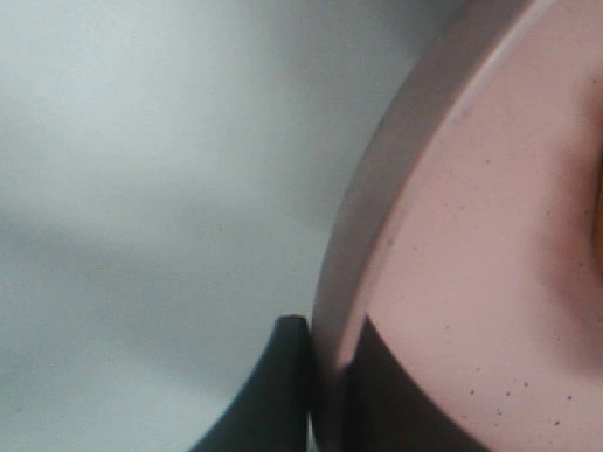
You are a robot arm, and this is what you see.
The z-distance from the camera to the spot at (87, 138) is 188 millimetres.
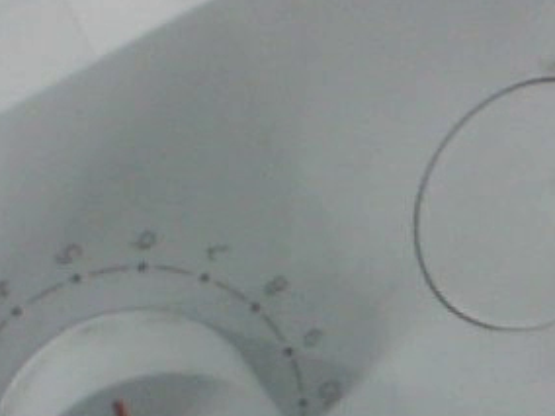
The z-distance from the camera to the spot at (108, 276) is 118 millimetres.
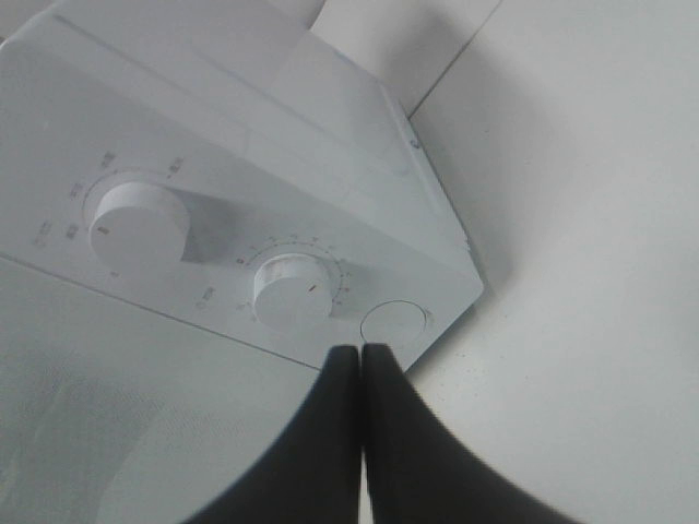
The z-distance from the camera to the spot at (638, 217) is 239 millimetres.
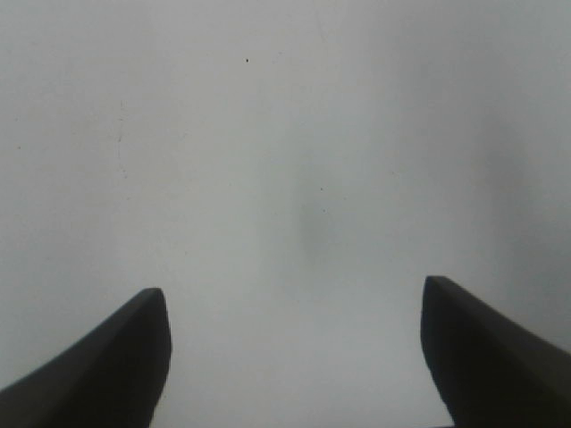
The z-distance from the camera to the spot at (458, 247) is 246 millimetres.
